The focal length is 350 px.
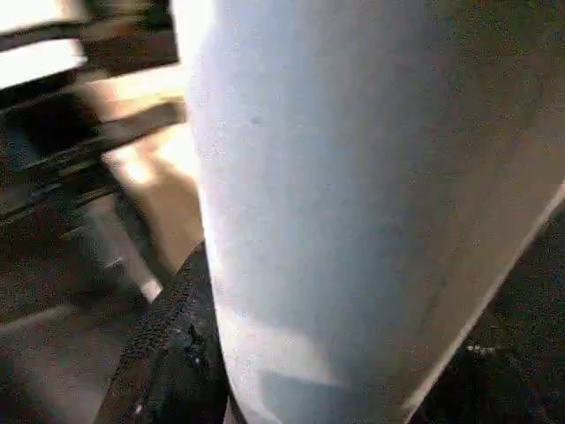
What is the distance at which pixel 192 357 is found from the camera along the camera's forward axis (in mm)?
68

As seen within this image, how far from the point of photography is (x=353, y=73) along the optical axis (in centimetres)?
3.8

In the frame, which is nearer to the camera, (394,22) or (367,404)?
(394,22)

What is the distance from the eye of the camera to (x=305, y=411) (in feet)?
0.223

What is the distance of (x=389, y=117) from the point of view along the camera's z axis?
39 mm

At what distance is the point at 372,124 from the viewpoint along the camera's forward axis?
4.0 cm

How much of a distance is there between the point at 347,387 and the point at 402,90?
53 mm

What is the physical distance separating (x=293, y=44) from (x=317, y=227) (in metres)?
0.023

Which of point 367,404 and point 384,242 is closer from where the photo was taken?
point 384,242

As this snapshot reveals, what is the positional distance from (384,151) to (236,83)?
2.0 centimetres

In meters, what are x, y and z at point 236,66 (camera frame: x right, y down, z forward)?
(-0.006, -0.018, 0.042)

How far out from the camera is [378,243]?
47 millimetres

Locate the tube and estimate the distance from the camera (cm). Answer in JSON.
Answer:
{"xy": [353, 202], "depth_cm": 4.5}

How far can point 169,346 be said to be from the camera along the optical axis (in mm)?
64

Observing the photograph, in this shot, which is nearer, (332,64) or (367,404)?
(332,64)

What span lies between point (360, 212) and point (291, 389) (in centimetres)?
4.1

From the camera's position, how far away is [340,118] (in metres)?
0.040

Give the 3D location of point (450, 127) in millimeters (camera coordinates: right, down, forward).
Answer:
(19, -10, 39)
